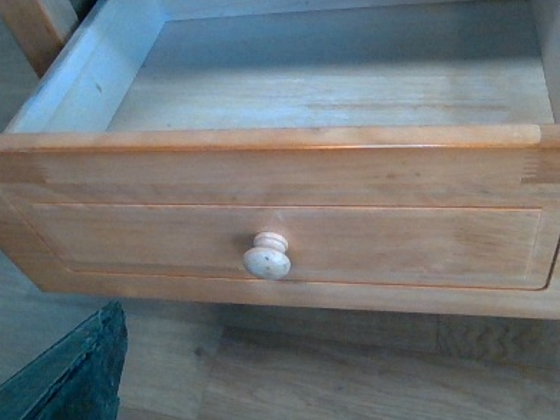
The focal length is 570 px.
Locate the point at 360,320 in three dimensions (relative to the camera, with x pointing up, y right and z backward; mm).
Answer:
(-124, 91, -646)

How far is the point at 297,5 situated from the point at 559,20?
9.36 inches

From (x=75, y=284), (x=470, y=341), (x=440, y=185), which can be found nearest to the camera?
(x=440, y=185)

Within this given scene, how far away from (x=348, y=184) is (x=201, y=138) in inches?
2.80

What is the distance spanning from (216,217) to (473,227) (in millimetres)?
129

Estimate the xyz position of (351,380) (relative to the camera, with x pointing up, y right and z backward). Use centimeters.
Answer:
(-17.9, 7.6, -60.4)

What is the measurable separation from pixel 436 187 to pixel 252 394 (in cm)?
43.2

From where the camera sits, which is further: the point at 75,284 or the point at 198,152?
the point at 75,284

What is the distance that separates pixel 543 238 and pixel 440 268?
5.5 centimetres

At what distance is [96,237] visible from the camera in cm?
33.7

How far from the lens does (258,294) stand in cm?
35.5

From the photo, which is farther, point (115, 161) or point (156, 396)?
point (156, 396)

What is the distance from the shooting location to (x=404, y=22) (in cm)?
47.2

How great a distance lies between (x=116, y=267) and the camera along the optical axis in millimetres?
362

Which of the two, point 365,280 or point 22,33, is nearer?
point 365,280

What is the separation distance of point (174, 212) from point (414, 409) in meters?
0.38

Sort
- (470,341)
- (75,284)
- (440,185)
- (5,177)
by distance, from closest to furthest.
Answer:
(440,185)
(5,177)
(75,284)
(470,341)

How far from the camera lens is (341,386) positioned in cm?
60.2

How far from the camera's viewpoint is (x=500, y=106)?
0.39 meters

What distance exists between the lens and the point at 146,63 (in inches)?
19.95

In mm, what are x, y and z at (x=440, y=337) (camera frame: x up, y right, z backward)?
(-137, 173, -613)

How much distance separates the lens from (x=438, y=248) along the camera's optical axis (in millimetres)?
286

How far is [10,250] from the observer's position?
0.37 m
